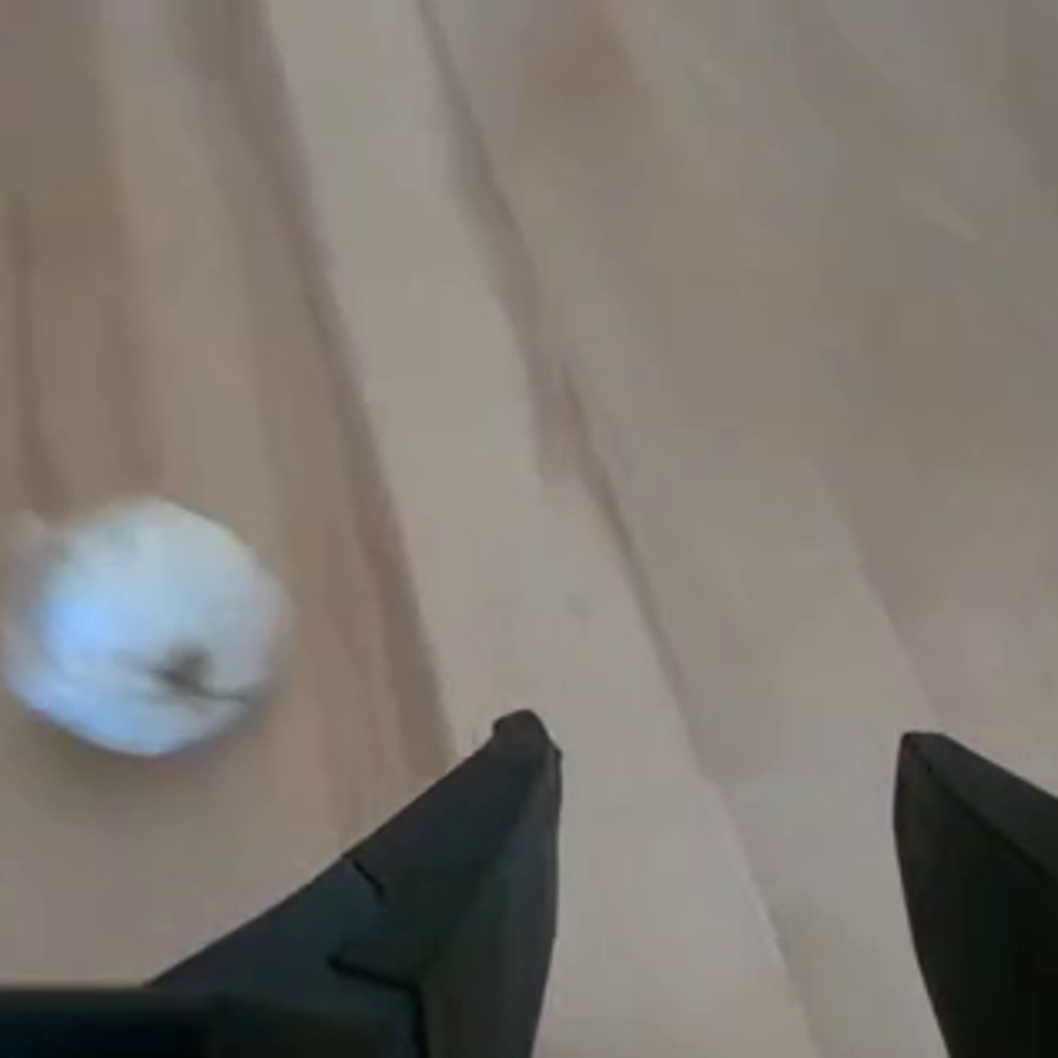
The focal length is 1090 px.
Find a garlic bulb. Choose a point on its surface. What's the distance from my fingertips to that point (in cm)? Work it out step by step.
Where the fingertips would meet: pixel (745, 764), depth ≈ 10.9 cm
Garlic bulb: pixel (152, 607), depth ≈ 18.2 cm
Ahead = object depth - fingertip depth = 18.2 - 10.9 = 7.3 cm
Right of the fingertips ≈ -9.2 cm
Down from the fingertips ≈ -1.4 cm
Straight-line distance = sqrt(ahead^2 + right^2 + down^2) = sqrt(7.3^2 + (-9.2)^2 + (-1.4)^2) = 11.8 cm
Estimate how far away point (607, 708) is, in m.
0.218
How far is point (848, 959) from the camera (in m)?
0.198
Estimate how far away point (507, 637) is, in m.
0.224
